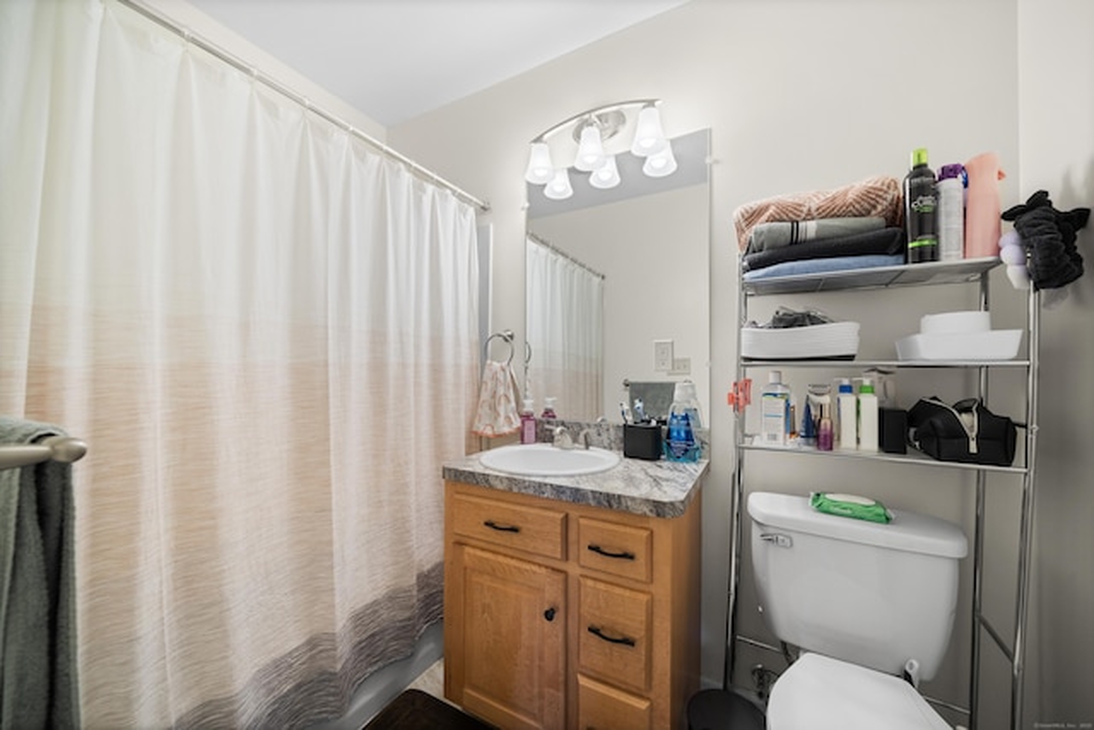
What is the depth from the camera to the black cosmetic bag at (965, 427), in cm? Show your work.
Edge pixels: (907, 414), (1024, 426)
Physical size across the view ≈ 26.7 cm
Size in the image = √((1024 - 907)² + (426 - 414)²) = 118 px
Focal length ≈ 410 px
Depth = focal length × physical size / size in the image = 410 × 26.7 / 118 = 92.8 cm
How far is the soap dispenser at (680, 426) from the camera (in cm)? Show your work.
Edge pixels: (683, 381), (682, 461)
Physical size across the view ≈ 27.7 cm
Size in the image = √((683 - 682)² + (461 - 381)²) = 80 px
Depth = focal length × physical size / size in the image = 410 × 27.7 / 80 = 142.0 cm
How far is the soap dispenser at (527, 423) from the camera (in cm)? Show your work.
Edge pixels: (528, 397), (528, 444)
Physical size across the view ≈ 19.8 cm
Size in the image = 444 - 397 = 47 px
Depth = focal length × physical size / size in the image = 410 × 19.8 / 47 = 172.7 cm
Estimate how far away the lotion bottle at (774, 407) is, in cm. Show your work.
Edge pixels: (775, 370), (775, 444)
Physical size across the view ≈ 21.0 cm
Size in the image = 444 - 370 = 74 px
Depth = focal length × physical size / size in the image = 410 × 21.0 / 74 = 116.4 cm
